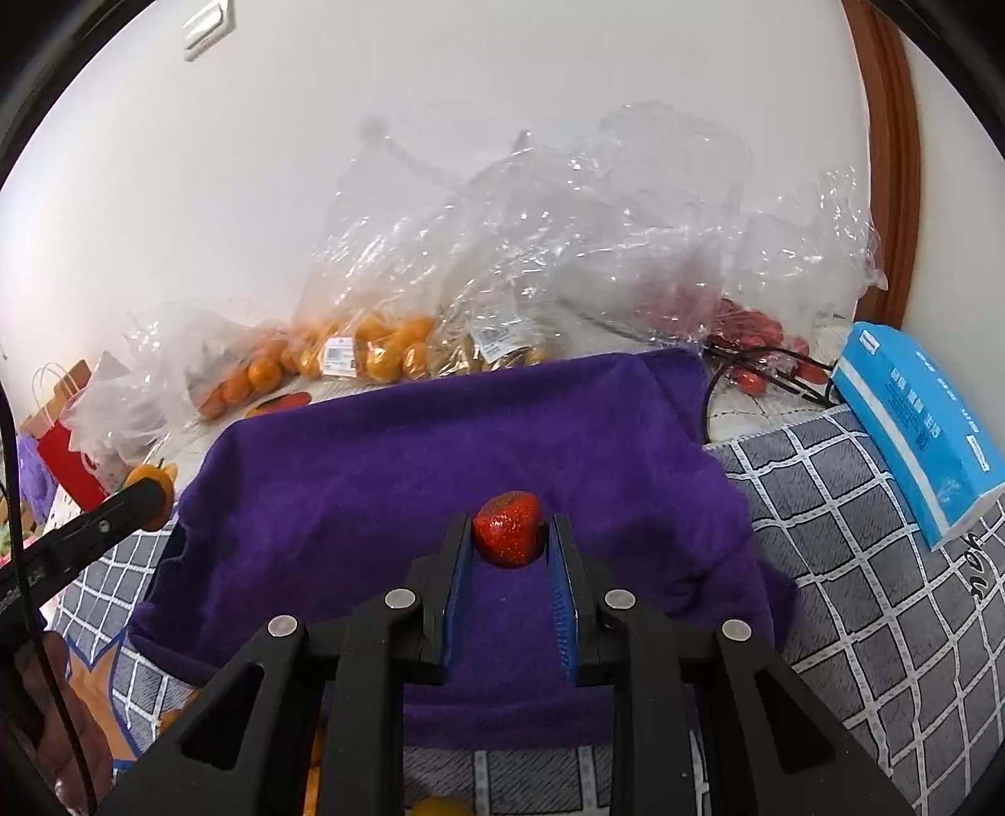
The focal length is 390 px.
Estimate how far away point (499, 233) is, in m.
0.280
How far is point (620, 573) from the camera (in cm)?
16.7
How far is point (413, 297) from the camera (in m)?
0.332
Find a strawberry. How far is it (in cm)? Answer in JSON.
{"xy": [507, 529], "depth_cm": 10.7}
